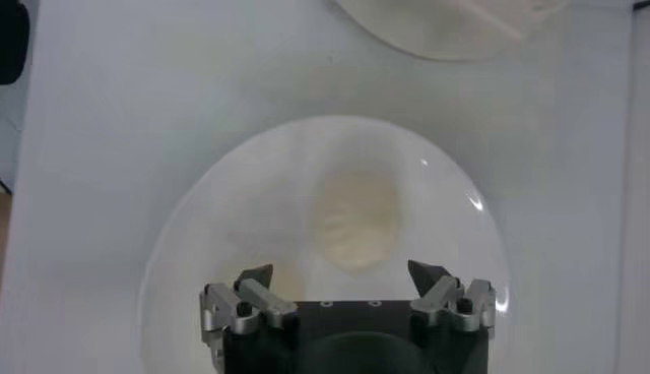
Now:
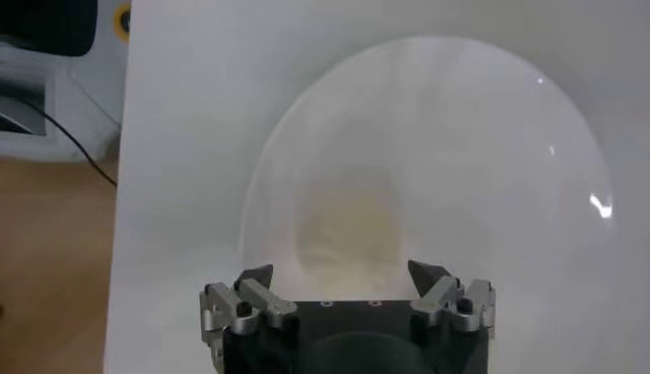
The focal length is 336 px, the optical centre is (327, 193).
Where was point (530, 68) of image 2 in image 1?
[428, 144]
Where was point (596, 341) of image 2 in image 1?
out of view
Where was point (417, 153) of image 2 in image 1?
[326, 221]
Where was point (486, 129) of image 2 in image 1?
[392, 197]
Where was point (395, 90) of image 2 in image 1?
[302, 164]
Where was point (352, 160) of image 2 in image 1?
[261, 229]
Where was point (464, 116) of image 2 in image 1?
[371, 186]
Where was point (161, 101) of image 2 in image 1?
[61, 173]
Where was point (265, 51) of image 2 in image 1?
[174, 123]
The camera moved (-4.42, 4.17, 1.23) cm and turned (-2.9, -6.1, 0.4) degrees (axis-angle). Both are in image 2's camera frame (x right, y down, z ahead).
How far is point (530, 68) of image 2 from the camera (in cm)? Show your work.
Same point in image 1: (428, 144)
Lens distortion: small
Without the rotation = (428, 144) rotated by (2.9, 6.1, -0.4) degrees = (469, 123)
Disparity in x = 469 - 530 = -61 px
Pixels from centre = 469 - 327 = 142 px
Depth = (focal length * move right - pixels from centre * move ahead) / disparity = (336 * (-4.42) - 142 * 1.23) / (-61) = (-1485.12 - 174.66) / (-61) = -1659.78 / (-61) = 27.2 cm
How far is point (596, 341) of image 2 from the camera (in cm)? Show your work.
Same point in image 1: out of view, so can't triangulate
Depth: about 30.5 cm
